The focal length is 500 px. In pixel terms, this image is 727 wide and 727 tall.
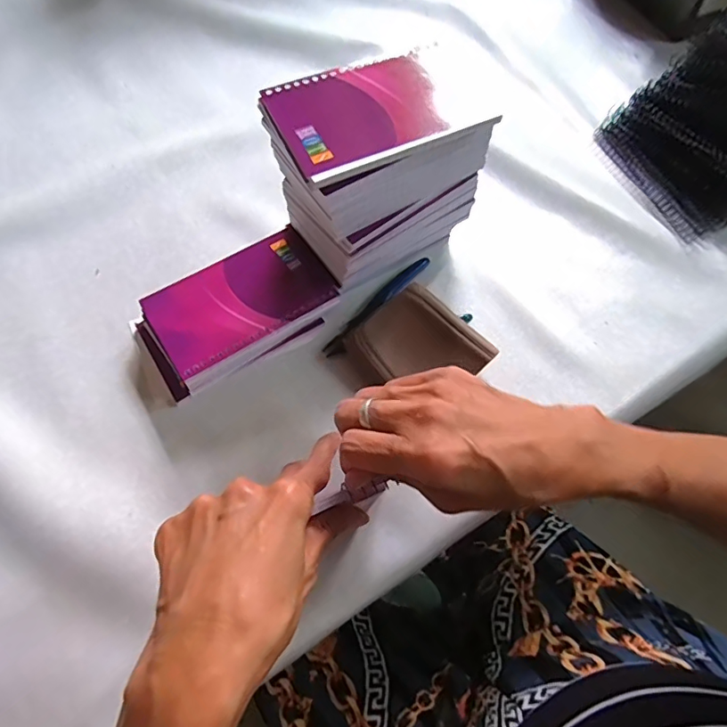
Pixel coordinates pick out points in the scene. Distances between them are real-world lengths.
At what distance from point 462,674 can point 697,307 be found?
1.276 feet

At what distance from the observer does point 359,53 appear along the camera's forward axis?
1.796 feet

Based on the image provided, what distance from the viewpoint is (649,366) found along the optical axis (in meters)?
0.397

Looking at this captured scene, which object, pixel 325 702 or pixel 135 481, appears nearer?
pixel 135 481

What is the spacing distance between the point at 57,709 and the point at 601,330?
456mm

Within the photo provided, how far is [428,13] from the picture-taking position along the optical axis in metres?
0.585

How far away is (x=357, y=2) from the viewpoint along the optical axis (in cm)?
60.4

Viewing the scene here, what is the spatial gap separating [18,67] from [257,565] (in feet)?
2.007

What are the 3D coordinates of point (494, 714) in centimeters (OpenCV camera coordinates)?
(9.7, 26.0, 36.8)

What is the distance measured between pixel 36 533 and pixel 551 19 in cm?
74.0

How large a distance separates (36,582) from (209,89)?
481 mm

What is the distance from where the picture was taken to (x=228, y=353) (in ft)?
1.175

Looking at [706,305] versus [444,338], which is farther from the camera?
[706,305]

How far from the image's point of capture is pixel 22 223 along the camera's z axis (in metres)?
0.442

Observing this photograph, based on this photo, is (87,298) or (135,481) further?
(87,298)

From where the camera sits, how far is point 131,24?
0.567 meters

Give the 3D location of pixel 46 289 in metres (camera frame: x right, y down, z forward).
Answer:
(-0.266, -0.062, 0.418)

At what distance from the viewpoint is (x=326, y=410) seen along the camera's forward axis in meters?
0.373

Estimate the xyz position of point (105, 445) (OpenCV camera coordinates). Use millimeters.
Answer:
(-187, 60, 361)

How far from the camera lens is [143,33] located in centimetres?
56.3

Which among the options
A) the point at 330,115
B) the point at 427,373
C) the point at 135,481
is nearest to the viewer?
the point at 427,373

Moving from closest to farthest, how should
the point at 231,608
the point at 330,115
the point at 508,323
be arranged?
the point at 231,608 < the point at 330,115 < the point at 508,323
